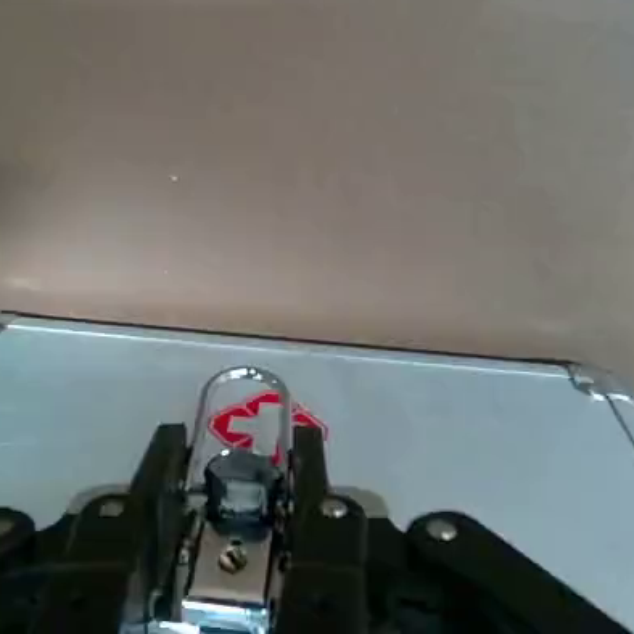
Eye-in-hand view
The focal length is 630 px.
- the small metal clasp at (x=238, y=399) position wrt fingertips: 0.003 meters left; 0.003 meters up; 0.033 meters forward
